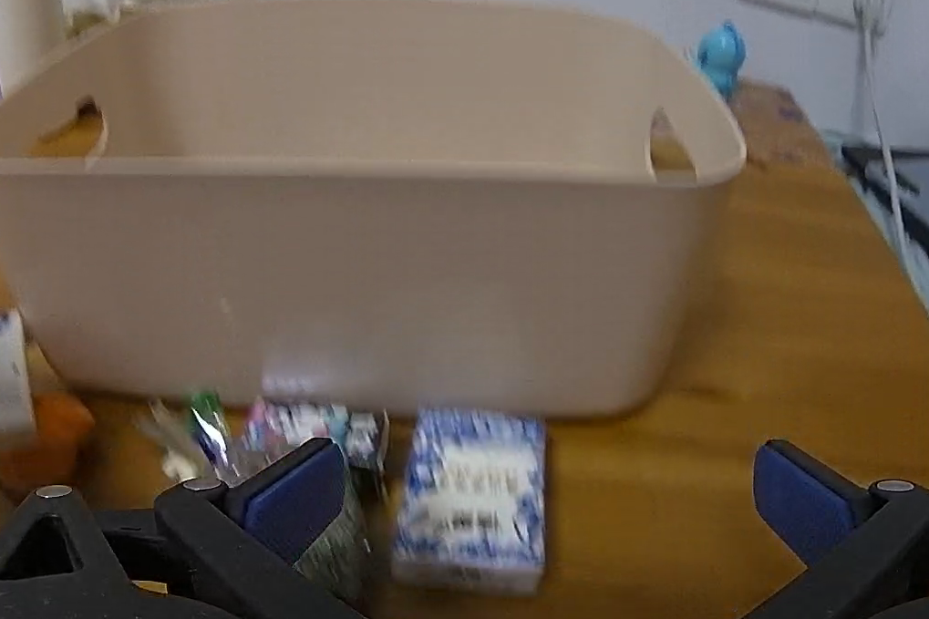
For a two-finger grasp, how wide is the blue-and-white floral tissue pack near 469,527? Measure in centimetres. About 4.5 centimetres
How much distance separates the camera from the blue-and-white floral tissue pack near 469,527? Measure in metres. About 0.203 metres
